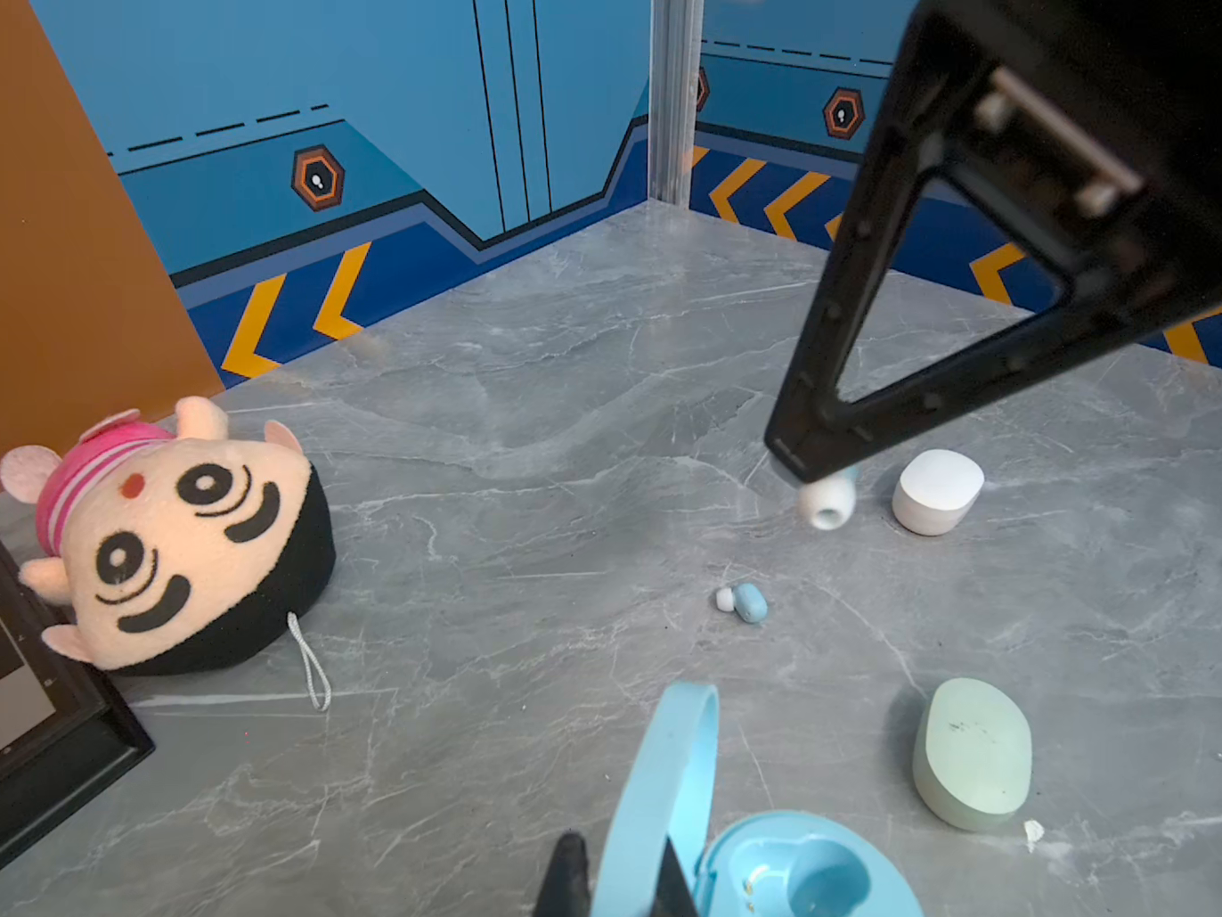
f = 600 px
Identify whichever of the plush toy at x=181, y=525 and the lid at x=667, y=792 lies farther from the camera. Probably the plush toy.
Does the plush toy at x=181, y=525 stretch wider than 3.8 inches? Yes.
